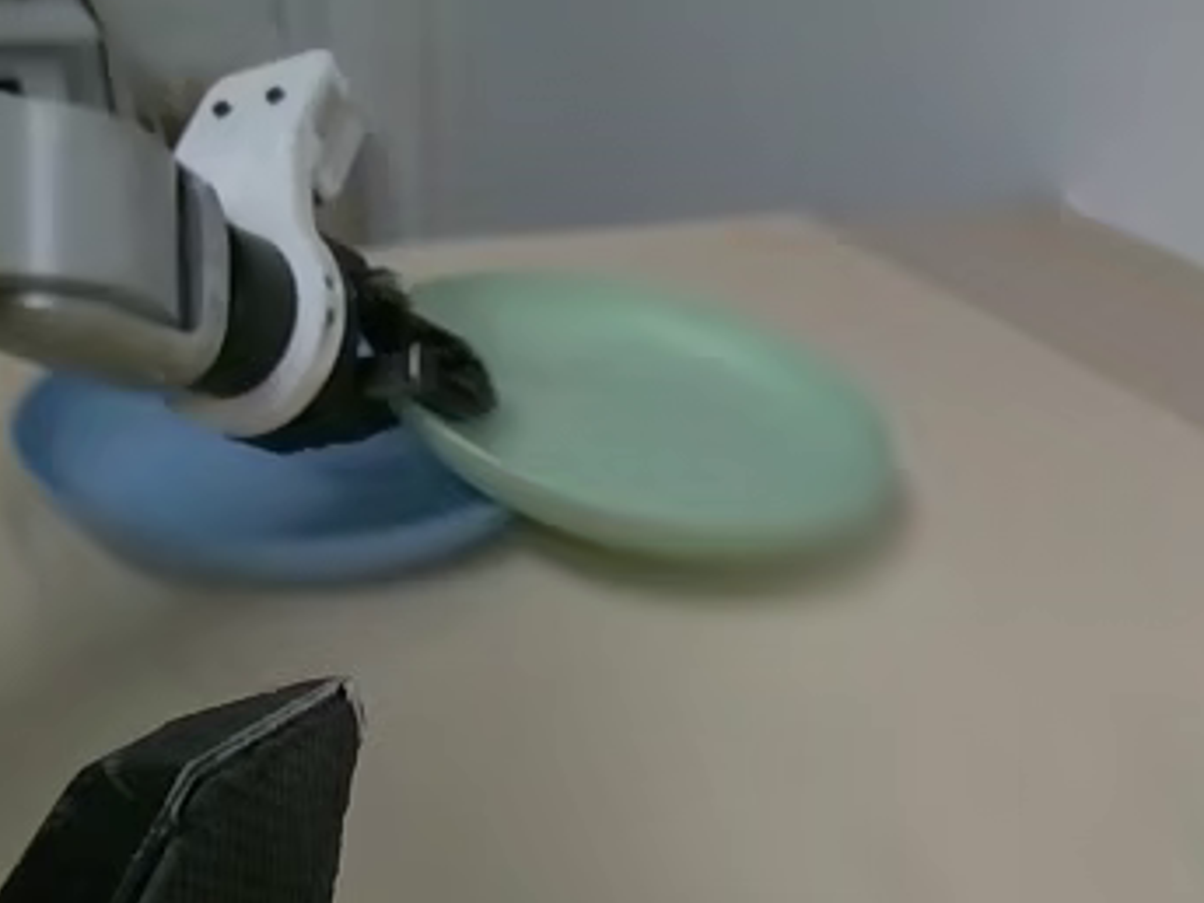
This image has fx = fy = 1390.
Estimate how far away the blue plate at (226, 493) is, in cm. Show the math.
True size: about 15.7 cm
Opposite edges: (24, 461), (490, 536)
Size in pixels = sqrt((490 - 24)^2 + (536 - 461)^2) = 472 px
Depth = focal length * true size / size in pixels = 1390 * 15.7 / 472 = 46.2 cm
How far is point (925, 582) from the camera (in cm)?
46.9
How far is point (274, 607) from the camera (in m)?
0.412
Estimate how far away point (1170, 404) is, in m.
0.631
